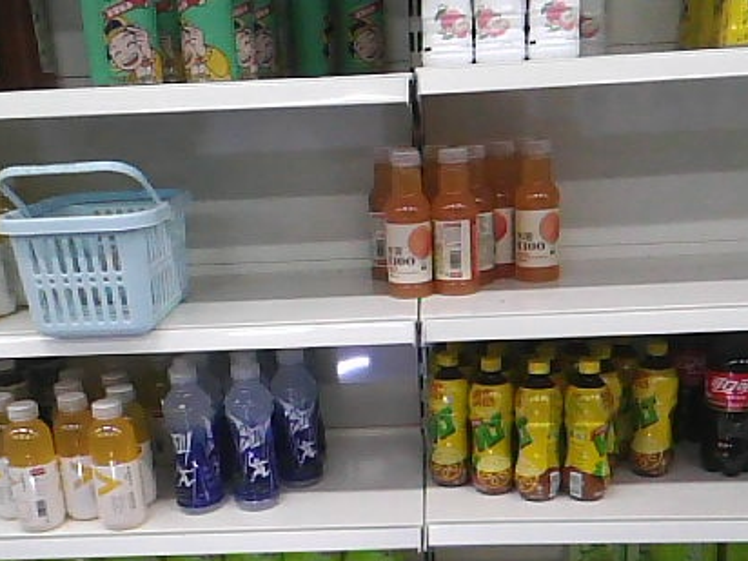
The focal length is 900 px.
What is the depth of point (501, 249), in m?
1.136
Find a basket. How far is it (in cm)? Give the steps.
Position in the image: (100, 255)
Edge pixels: (13, 249), (186, 249)
Size in pixels = 186 - 13 = 173 px
Real size ≈ 20.2 cm
Depth = focal length × real size / size in pixels = 900 × 20.2 / 173 = 105.1 cm
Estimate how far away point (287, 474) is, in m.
1.225
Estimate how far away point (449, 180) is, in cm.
106.5
